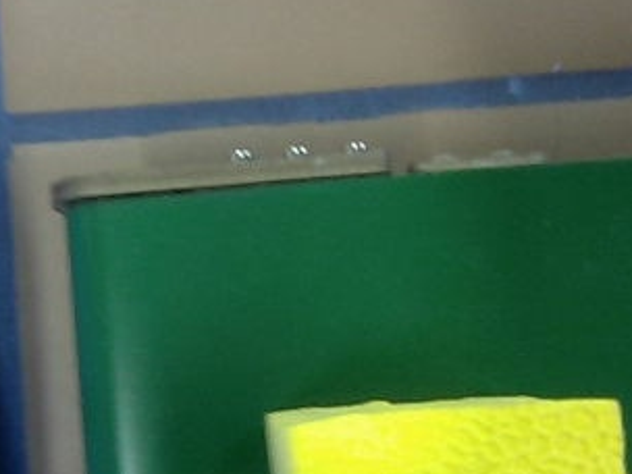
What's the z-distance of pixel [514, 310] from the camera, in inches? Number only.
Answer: 8.9
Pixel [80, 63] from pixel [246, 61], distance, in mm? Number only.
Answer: 52
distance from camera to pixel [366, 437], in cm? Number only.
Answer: 18.1
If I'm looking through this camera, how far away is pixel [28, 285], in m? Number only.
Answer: 0.288
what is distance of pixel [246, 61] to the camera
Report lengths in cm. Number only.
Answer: 30.2
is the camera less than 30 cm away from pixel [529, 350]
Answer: yes
